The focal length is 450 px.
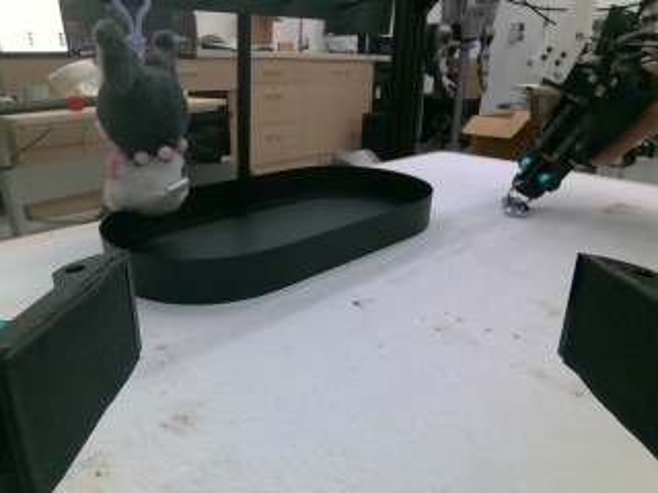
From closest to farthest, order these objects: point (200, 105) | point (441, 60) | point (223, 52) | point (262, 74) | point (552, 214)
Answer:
1. point (552, 214)
2. point (200, 105)
3. point (223, 52)
4. point (262, 74)
5. point (441, 60)

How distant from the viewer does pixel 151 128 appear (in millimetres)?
289

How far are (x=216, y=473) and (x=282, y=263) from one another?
0.14 metres

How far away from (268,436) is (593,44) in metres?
0.42

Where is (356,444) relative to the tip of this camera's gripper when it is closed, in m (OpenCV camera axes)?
(0.006, 0.068, 0.054)

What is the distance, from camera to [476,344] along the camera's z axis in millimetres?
232

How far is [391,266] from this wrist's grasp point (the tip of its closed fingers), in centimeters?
20.9

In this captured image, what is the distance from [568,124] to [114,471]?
0.45 m

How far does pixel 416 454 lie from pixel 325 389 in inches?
1.85

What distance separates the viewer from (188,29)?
230.5cm

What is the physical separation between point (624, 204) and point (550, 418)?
0.40 m

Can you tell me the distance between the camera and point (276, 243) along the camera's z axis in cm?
35.1

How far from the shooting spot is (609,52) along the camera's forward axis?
1.241 ft

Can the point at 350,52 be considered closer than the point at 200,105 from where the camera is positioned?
No

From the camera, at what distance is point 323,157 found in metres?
3.50

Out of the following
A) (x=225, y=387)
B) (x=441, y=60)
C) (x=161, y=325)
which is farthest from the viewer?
(x=441, y=60)

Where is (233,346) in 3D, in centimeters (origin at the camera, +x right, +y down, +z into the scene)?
(-4.8, 5.0, 22.0)

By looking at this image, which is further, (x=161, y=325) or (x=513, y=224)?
(x=513, y=224)

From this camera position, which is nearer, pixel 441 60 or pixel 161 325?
pixel 161 325

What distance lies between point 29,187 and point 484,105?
3.56 meters

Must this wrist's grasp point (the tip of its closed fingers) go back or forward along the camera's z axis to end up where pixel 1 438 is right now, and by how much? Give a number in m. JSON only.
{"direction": "back", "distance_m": 0.061}

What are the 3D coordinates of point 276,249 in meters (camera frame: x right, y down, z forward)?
(-0.032, 0.002, 0.266)

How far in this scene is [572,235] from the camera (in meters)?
0.39

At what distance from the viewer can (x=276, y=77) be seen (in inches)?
119.01

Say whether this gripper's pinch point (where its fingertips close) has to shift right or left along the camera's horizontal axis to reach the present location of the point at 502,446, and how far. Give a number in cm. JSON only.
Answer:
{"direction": "right", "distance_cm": 6.1}

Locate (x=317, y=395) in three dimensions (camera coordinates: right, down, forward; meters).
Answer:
(-0.005, 0.064, 0.191)

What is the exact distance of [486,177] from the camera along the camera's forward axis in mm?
583
